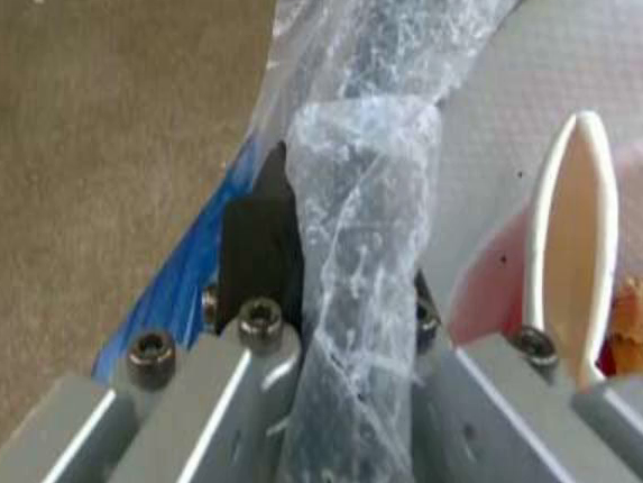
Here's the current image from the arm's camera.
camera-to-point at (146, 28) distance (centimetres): 61.7
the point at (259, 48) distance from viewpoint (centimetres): 64.0
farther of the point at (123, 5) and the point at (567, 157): point at (123, 5)
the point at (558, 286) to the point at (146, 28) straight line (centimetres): 57.8
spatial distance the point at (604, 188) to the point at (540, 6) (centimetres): 3.9
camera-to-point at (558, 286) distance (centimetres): 14.1
